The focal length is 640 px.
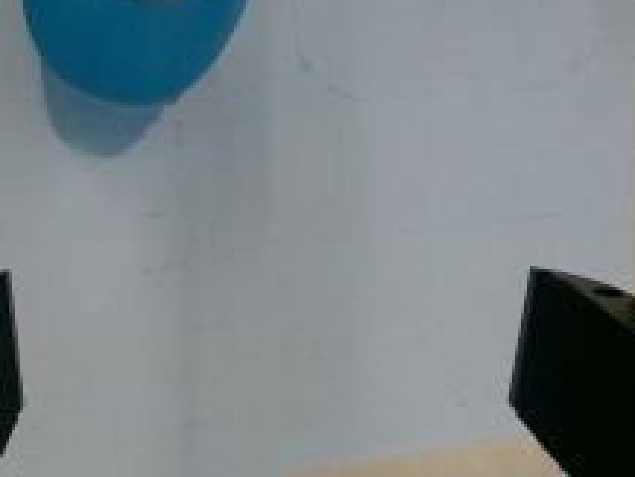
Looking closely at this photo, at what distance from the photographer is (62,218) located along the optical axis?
282mm

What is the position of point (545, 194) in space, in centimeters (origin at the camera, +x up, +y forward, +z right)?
(2.4, 38.0, 12.2)

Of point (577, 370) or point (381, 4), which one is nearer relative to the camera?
point (577, 370)

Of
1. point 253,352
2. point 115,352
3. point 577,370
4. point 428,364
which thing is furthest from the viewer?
point 428,364

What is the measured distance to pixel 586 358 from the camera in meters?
0.094

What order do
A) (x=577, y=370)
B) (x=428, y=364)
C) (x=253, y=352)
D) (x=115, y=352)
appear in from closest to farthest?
(x=577, y=370) → (x=115, y=352) → (x=253, y=352) → (x=428, y=364)

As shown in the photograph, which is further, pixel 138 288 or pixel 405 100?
pixel 405 100

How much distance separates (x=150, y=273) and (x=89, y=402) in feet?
0.228

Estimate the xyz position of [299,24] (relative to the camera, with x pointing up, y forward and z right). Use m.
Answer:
(0.105, 0.321, -0.010)

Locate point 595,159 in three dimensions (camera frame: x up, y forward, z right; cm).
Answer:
(4.3, 39.1, 15.1)

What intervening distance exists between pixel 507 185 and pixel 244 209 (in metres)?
0.148

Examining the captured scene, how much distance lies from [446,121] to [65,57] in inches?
9.94

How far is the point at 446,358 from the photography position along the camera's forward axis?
0.365 m

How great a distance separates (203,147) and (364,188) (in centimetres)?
8.7

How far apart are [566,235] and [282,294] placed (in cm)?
16.9

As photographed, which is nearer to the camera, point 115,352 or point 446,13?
point 115,352

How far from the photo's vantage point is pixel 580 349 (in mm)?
95

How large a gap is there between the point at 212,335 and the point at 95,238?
75 mm

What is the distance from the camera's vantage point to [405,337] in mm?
354

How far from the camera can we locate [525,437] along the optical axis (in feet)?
1.292

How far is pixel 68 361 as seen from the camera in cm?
28.6

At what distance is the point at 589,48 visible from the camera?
38.3cm

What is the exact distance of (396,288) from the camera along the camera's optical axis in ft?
1.149
